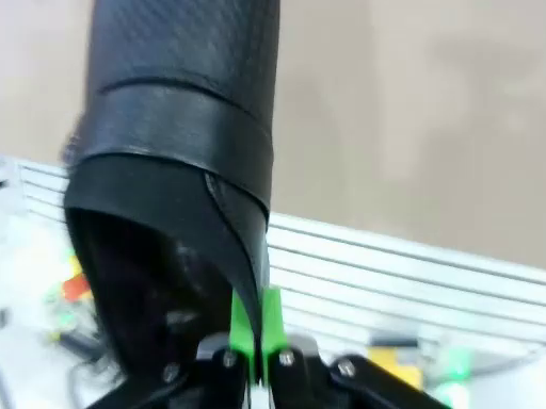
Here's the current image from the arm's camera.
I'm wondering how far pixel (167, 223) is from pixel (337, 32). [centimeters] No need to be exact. Approx. 23 cm.
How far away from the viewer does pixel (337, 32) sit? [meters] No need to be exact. Approx. 0.27 m.
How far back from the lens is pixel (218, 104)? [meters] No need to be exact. Approx. 0.11 m.
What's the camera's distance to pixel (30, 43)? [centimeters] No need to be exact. Approx. 36 cm.
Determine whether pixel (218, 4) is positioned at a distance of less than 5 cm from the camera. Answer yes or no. No.
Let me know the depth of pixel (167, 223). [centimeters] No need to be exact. Approx. 10 cm.
